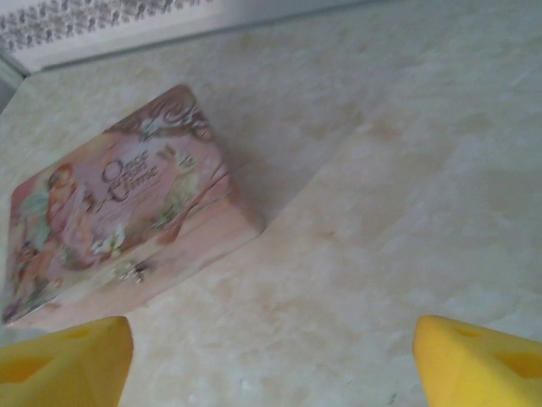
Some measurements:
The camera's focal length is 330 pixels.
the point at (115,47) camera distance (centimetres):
66.6
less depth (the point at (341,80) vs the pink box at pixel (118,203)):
pink box at pixel (118,203)
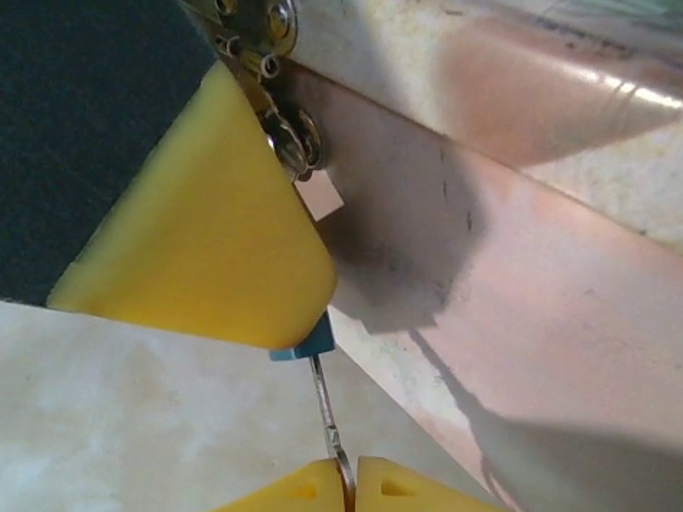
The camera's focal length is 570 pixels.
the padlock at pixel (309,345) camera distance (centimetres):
9.3
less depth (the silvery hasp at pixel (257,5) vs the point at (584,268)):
point at (584,268)
